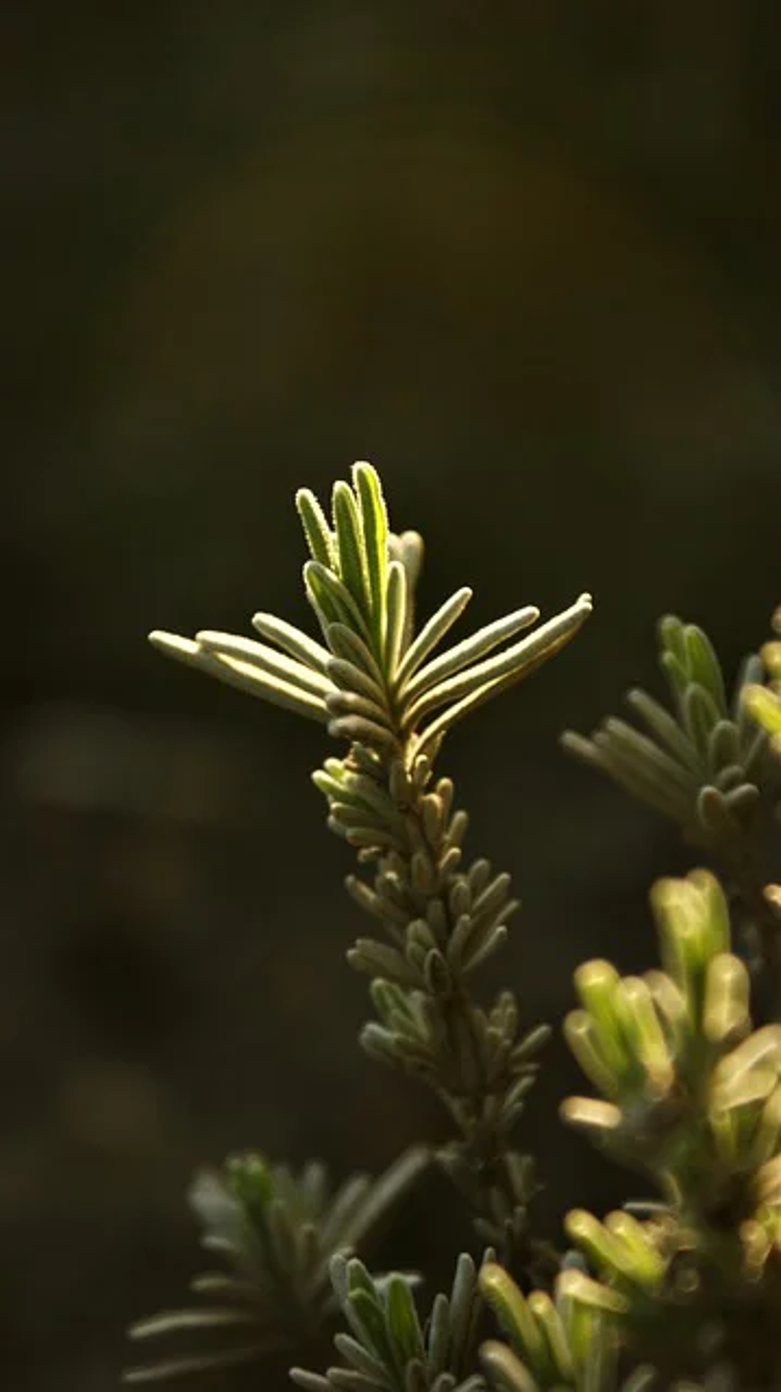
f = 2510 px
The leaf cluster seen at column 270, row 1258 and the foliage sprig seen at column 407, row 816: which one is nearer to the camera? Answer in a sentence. The foliage sprig is nearer.
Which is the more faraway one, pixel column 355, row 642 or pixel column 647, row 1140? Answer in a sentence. Pixel column 355, row 642 is deeper.
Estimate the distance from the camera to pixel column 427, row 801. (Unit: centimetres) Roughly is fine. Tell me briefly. Somewhere near 21 cm.
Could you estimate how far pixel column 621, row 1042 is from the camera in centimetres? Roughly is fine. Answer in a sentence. Pixel column 621, row 1042 sits about 17 cm away.
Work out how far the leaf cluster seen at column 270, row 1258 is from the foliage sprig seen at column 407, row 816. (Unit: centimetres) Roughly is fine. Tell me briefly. Close to 7 cm.
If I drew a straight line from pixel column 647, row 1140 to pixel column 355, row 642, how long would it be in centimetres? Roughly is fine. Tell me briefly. About 5 cm, straight-line.
